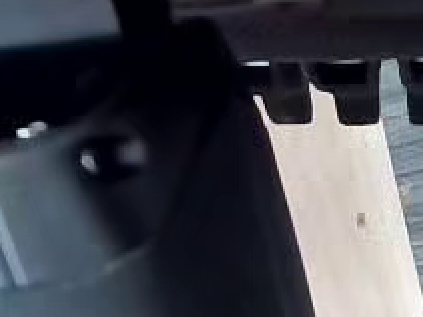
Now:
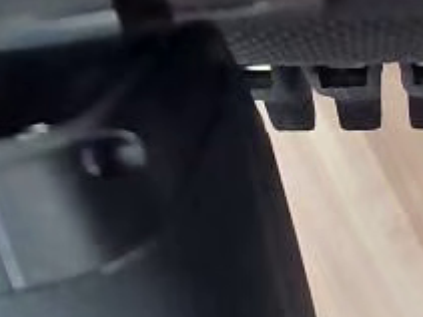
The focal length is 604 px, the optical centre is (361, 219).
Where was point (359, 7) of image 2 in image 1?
on the gripper
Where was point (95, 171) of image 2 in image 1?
on the gripper
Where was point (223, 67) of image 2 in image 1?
on the gripper
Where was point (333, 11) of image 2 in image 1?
on the gripper
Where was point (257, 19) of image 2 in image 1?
on the gripper
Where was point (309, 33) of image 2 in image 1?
on the gripper
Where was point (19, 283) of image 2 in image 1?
on the gripper
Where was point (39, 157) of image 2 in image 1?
on the gripper
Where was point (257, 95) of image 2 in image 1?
on the gripper
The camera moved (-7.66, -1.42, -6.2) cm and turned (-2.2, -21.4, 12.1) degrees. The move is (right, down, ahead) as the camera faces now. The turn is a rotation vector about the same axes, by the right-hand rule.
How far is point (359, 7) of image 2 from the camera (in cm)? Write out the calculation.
Match in image 1: it moves with the camera, so can't triangulate
Estimated depth ≈ 6.4 cm
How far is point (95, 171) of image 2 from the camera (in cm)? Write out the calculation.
Match in image 1: it moves with the camera, so can't triangulate
Estimated depth ≈ 4.7 cm
